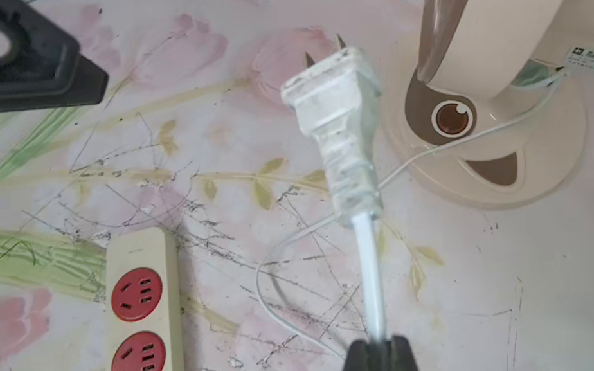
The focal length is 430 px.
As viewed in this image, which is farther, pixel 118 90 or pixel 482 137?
pixel 118 90

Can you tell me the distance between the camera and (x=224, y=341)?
0.392 m

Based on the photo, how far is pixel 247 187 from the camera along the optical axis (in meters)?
0.435

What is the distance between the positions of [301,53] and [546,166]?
0.285m

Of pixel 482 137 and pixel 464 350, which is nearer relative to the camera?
pixel 464 350

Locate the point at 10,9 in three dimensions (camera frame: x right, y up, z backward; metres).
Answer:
(-0.075, 0.045, -0.126)

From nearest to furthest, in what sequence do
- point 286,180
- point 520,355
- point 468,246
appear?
point 520,355 → point 468,246 → point 286,180

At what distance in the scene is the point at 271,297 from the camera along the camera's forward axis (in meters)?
0.399

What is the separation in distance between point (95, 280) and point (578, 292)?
423 mm

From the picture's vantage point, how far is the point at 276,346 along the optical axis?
38.6cm

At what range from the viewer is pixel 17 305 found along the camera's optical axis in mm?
420

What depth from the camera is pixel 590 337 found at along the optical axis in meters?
0.357

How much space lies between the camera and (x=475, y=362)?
363 mm

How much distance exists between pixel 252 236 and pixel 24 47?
0.302 m

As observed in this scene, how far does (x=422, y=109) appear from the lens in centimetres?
41.6

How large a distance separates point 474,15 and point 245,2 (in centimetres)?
38.0

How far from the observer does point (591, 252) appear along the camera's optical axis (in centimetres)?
37.9

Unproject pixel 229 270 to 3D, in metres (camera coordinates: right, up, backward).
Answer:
(-0.053, -0.065, -0.411)

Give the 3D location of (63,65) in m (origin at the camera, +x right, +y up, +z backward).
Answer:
(-0.064, 0.033, -0.132)

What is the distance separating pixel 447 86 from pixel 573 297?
24.5cm

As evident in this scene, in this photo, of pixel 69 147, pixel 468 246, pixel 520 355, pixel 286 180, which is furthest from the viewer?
pixel 69 147

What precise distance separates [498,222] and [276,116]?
0.806 ft

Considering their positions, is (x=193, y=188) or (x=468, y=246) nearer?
(x=468, y=246)
